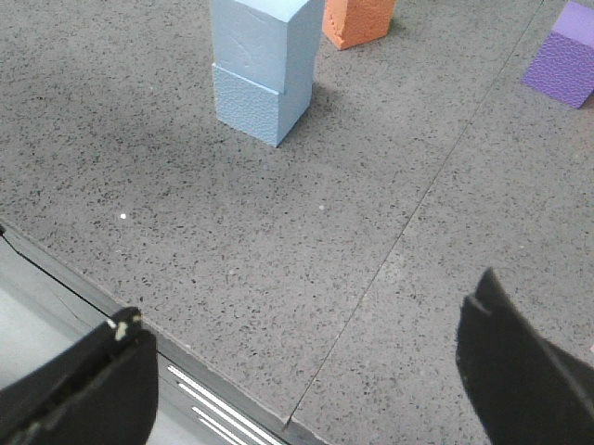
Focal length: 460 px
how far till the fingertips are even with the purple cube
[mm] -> 347 mm
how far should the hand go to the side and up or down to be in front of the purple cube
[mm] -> Right: 239 mm / up: 43 mm
